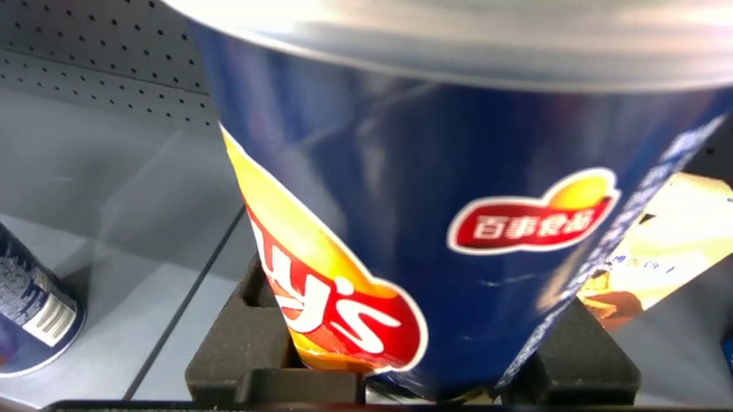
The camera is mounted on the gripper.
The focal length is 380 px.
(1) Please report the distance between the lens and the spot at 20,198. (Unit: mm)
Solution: 377 millimeters.
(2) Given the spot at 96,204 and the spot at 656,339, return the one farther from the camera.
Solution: The spot at 96,204.
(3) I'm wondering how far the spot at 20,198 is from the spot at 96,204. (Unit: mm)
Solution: 79 millimeters.
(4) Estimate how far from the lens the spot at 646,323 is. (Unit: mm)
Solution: 310 millimeters.
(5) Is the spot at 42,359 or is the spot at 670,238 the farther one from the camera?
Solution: The spot at 42,359.
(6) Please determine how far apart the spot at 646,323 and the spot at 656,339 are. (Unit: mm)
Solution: 13 millimeters.
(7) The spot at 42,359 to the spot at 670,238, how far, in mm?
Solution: 423 millimeters.
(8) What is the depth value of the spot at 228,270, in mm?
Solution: 329 millimeters.
